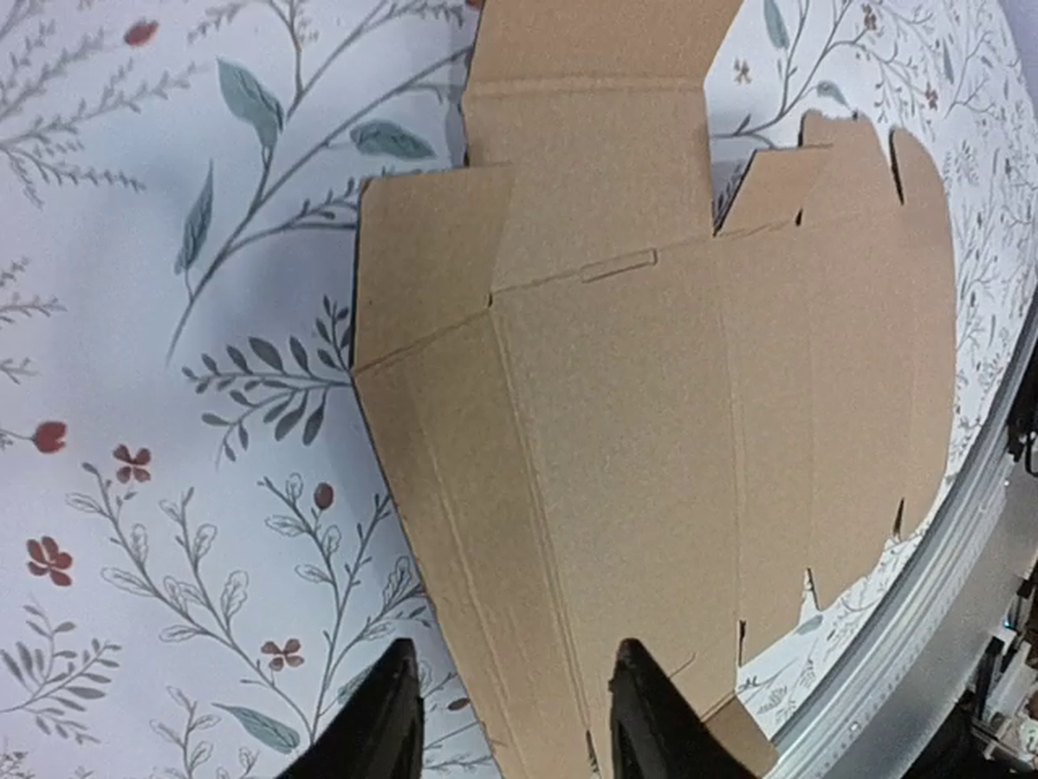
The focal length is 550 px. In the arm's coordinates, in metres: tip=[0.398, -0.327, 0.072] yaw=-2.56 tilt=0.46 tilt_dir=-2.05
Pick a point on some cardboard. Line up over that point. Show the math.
Cardboard: at (639, 414)
Going straight down, the gripper lands at: (422, 518)
Gap right in the image: about 0.075 m
Gap up in the image: about 0.021 m
Image right, in the arm's axes = (cos(yaw), sin(yaw)) = (cos(-2.56), sin(-2.56)) = (-0.836, -0.549)
Image up, in the arm's axes = (-sin(yaw), cos(yaw)) = (0.549, -0.836)
Move = gap right * image right + gap up * image up = 0.075 * (-0.836, -0.549) + 0.021 * (0.549, -0.836) = (-0.051, -0.059) m
Target = tip + move = (0.398, -0.327) + (-0.051, -0.059) = (0.347, -0.386) m
Distance to move = sqrt((-0.051)^2 + (-0.059)^2) = 0.078 m
Lined up before moving (within 0.02 m)? 0.078 >= 0.02, so no
